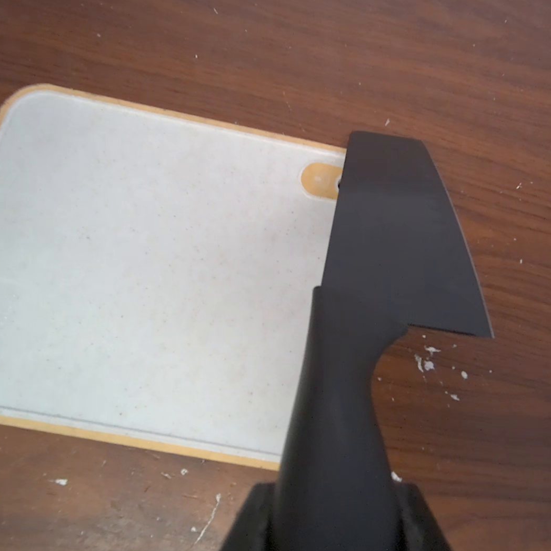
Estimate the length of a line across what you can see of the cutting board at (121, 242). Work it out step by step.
Actual size: about 21.1 cm
Opposite edges: (80, 436), (150, 107)
Size in the image = sqrt((150 - 80)^2 + (436 - 107)^2) = 336 px
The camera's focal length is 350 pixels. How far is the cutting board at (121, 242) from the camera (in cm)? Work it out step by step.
Distance = focal length * actual size / size in the image = 350 * 21.1 / 336 = 22.0 cm
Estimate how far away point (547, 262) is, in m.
0.262
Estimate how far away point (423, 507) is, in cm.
7.2
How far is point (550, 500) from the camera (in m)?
0.219
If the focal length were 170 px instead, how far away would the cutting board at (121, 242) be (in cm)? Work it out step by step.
Distance = focal length * actual size / size in the image = 170 * 21.1 / 336 = 10.7 cm
